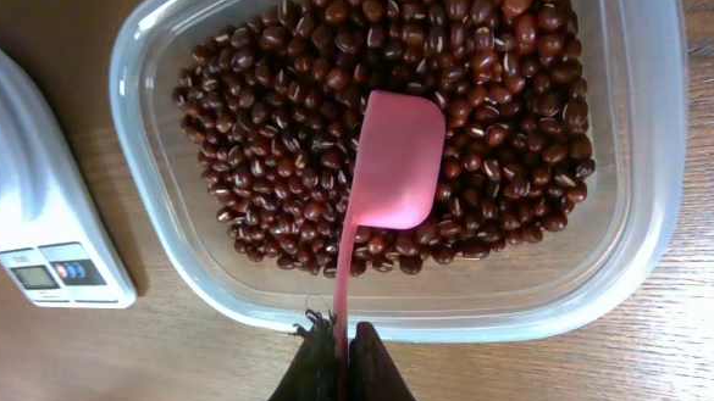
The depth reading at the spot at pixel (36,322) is 416 millimetres.
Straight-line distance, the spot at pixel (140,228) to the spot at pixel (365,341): 255 millimetres.
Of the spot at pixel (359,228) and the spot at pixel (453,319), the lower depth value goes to the spot at pixel (453,319).
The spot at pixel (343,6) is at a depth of 118 millimetres.
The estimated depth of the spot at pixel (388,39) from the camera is 121 millimetres.
